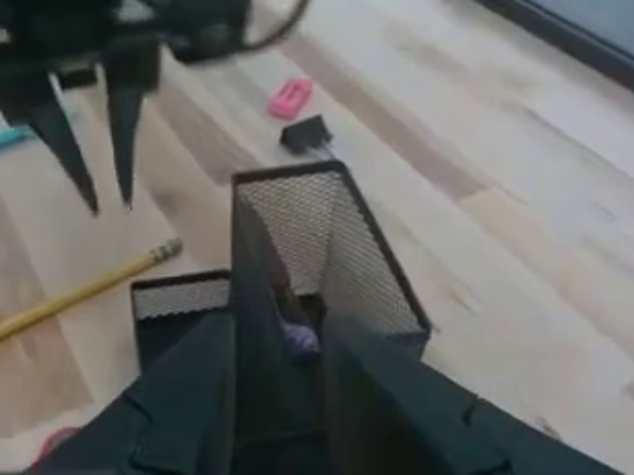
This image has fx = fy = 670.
Prompt: depth of pixel column 112, row 184
(A) 95.4cm (B) 64.2cm (C) 29.1cm (D) 43.2cm
Response: D

Prompt: depth of pixel column 527, row 236
(A) 95.6cm (B) 20.8cm (C) 44.6cm (D) 205.1cm
Response: C

Prompt: depth of pixel column 129, row 11
(A) 32.0cm (B) 51.9cm
Response: A

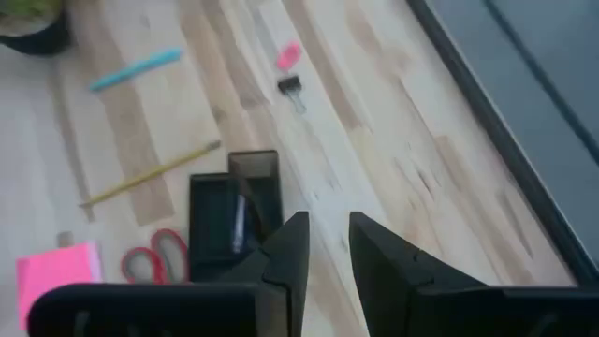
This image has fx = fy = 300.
Prompt: depth of pixel column 143, row 96
(A) 21.5cm (B) 43.1cm
Response: B

Prompt: depth of pixel column 409, row 97
(A) 80.4cm (B) 49.6cm
Response: B

Prompt: depth of pixel column 9, row 195
(A) 36.5cm (B) 24.0cm (C) 55.7cm (D) 15.7cm
Response: A

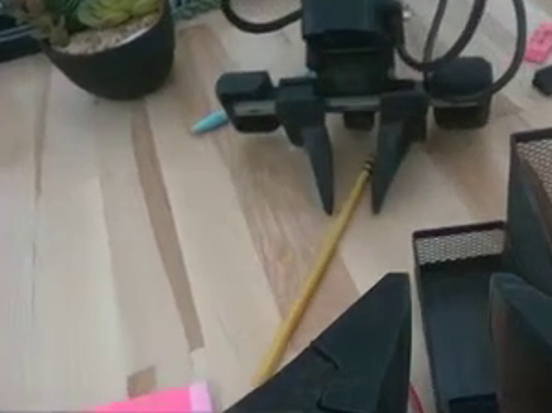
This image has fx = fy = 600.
Prompt: depth of pixel column 84, row 98
(A) 54.1cm (B) 117.6cm
Response: A

Prompt: depth of pixel column 172, row 375
(A) 21.5cm (B) 34.1cm
Response: B

Prompt: depth of pixel column 176, row 318
(A) 36.6cm (B) 20.6cm (C) 11.6cm (D) 65.2cm
Response: A

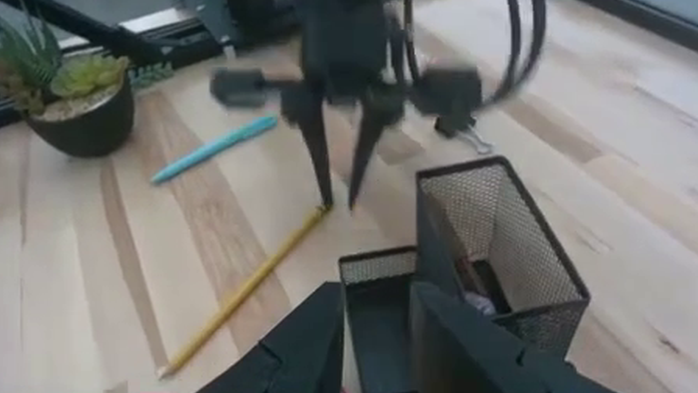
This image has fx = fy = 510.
Prompt: depth of pixel column 346, row 38
(A) 64.7cm (B) 13.6cm (C) 29.6cm
Response: C

Prompt: depth of pixel column 179, row 181
(A) 437.9cm (B) 45.5cm (C) 205.9cm (D) 96.8cm
Response: B

Prompt: depth of pixel column 580, row 138
(A) 45.6cm (B) 30.6cm (C) 20.5cm
Response: A

